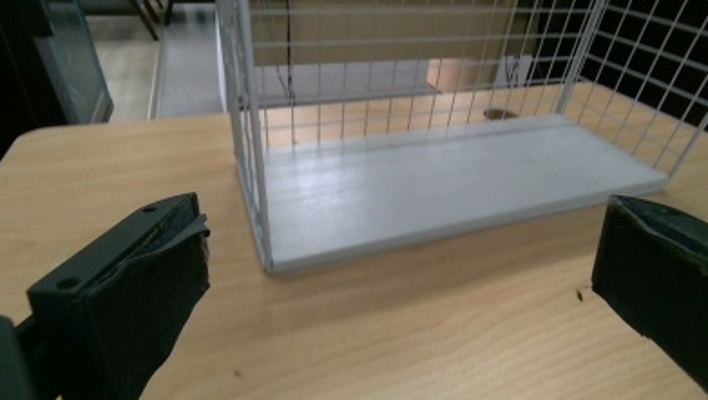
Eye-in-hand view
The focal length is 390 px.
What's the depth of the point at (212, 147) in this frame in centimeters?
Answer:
40.6
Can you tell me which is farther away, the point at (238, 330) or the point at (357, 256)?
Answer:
point at (357, 256)
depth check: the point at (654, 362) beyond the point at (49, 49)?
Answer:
nope
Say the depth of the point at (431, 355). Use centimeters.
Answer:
23.0
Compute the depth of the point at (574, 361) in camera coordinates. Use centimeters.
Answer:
23.2
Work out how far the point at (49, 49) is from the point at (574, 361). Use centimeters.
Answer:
150.9
